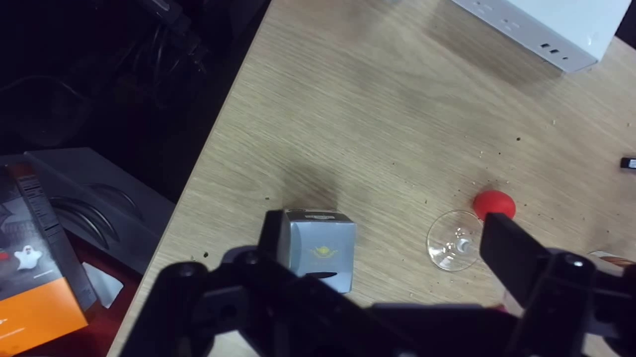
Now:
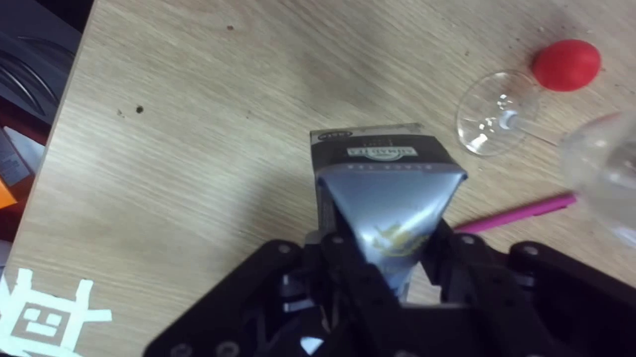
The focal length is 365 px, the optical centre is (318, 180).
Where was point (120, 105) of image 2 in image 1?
[193, 252]
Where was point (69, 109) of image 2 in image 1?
[159, 258]
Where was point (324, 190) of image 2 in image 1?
moved
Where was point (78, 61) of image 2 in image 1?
[169, 226]
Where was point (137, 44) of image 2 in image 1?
[207, 213]
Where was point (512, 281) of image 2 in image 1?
on the gripper
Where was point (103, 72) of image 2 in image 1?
[184, 232]
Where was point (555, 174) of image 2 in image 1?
hidden
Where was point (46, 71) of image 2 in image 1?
[108, 212]
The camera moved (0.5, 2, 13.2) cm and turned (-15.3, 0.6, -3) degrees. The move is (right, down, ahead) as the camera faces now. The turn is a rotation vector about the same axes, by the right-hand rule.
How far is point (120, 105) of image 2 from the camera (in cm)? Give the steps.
Same point in image 1: (193, 252)
Lens distortion: small
Without the rotation = (193, 252) rotated by (15.3, -0.6, 3) degrees = (189, 147)
Parallax in x = 189 - 120 = 69 px
Pixels from centre = 189 - 318 = -129 px
Depth = (focal length * move right - pixels from centre * move ahead) / parallax = (365 * 0.5 - (-129) * 13.2) / 69 = (182.5 - (-1702.8)) / 69 = 1885.3 / 69 = 27.3 cm
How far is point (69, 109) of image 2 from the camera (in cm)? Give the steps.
Same point in image 1: (159, 258)
Lens distortion: small
Without the rotation = (159, 258) rotated by (15.3, -0.6, 3) degrees = (156, 151)
Parallax in x = 156 - 69 = 87 px
Pixels from centre = 156 - 318 = -162 px
Depth = (focal length * move right - pixels from centre * move ahead) / parallax = (365 * 0.5 - (-162) * 13.2) / 87 = (182.5 - (-2138.4)) / 87 = 2320.9 / 87 = 26.7 cm
